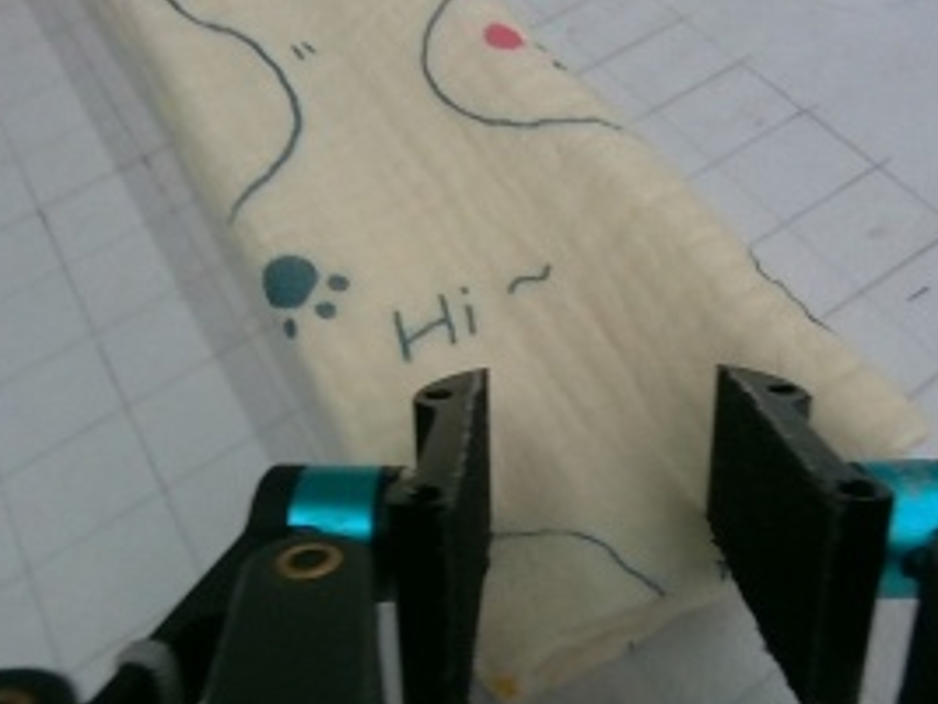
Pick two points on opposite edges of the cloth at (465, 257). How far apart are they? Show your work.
Actual size ~ 7.4 cm
Opposite edges: (294, 366), (646, 144)
Size in the image = sqrt((646 - 294)**2 + (366 - 144)**2) = 416 px
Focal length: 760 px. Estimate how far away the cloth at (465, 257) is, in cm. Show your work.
Depth = focal length * actual size / size in the image = 760 * 7.4 / 416 = 13.5 cm
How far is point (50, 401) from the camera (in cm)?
13.7
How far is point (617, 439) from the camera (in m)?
0.103
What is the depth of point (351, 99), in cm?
15.7
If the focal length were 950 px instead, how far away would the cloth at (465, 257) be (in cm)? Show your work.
Depth = focal length * actual size / size in the image = 950 * 7.4 / 416 = 16.9 cm
